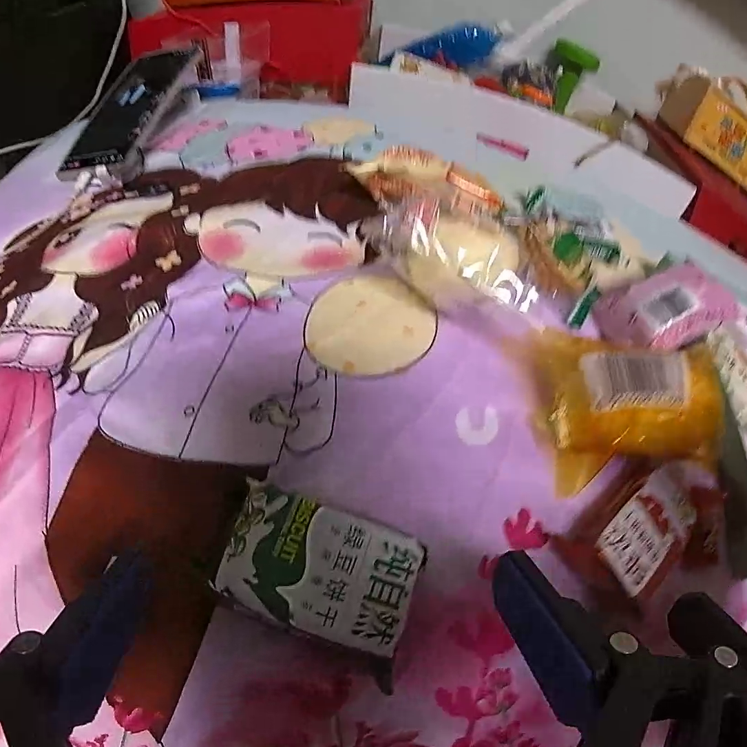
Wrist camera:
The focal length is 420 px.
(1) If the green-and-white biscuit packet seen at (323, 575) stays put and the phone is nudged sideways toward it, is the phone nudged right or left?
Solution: right
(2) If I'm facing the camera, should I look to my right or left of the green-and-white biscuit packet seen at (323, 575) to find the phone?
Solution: right
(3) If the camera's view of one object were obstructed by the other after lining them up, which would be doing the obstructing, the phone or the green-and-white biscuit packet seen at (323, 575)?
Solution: the green-and-white biscuit packet
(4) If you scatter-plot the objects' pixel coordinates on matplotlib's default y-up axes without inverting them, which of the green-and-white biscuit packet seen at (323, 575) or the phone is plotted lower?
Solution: the phone
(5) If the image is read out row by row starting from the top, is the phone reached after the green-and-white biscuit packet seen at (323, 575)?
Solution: no
